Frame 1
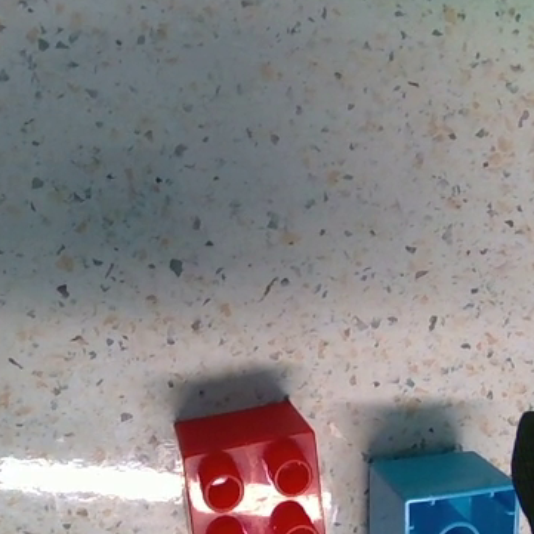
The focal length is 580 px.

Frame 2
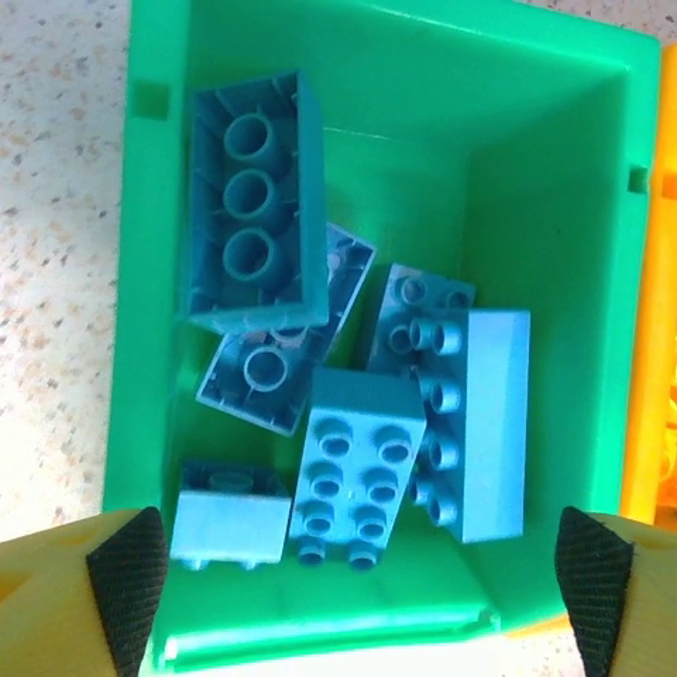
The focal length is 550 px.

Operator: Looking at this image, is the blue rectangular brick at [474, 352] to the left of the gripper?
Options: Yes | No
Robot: No
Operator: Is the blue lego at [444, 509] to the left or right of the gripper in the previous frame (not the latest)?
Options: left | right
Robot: right
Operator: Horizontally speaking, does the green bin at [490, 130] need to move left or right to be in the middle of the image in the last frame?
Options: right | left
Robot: left
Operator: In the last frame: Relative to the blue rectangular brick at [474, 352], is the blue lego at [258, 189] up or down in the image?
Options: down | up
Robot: up
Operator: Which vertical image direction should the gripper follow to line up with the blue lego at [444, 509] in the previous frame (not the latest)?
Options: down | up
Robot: down
